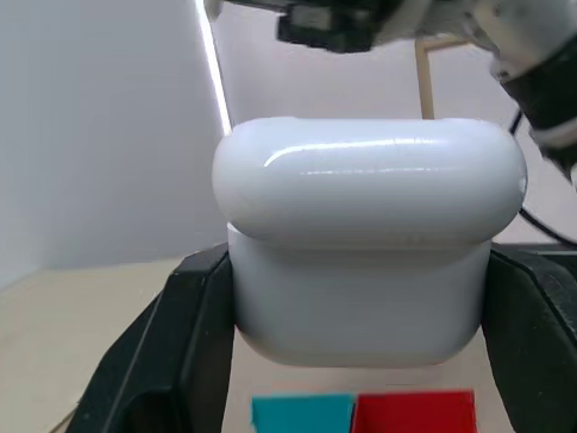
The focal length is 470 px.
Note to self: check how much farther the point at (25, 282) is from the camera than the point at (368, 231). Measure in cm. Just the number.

76.2

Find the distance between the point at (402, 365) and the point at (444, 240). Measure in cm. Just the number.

2.9

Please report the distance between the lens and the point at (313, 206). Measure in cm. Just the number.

7.4

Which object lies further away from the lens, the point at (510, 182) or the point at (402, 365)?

point at (402, 365)

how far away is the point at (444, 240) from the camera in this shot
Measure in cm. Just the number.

7.6

